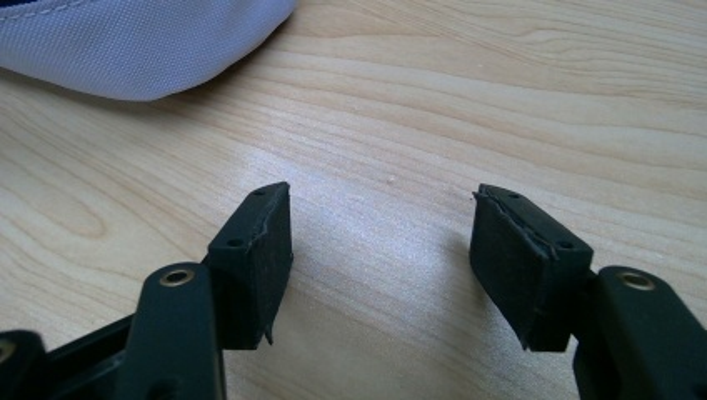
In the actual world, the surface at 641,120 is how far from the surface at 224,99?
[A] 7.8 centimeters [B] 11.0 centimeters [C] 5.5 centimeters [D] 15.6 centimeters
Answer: [D]
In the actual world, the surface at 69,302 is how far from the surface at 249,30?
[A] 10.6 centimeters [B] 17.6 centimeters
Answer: [A]
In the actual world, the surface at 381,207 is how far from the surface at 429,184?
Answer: 1.8 centimeters
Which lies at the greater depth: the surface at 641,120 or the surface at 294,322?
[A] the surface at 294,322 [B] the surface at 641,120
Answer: [B]
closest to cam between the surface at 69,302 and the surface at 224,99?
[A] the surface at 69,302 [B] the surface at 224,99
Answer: [A]
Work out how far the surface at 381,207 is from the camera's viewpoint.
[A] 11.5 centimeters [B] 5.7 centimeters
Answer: [A]
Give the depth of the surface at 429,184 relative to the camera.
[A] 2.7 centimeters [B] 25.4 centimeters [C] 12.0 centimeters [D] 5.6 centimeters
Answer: [C]
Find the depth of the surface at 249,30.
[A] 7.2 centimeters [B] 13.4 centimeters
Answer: [B]
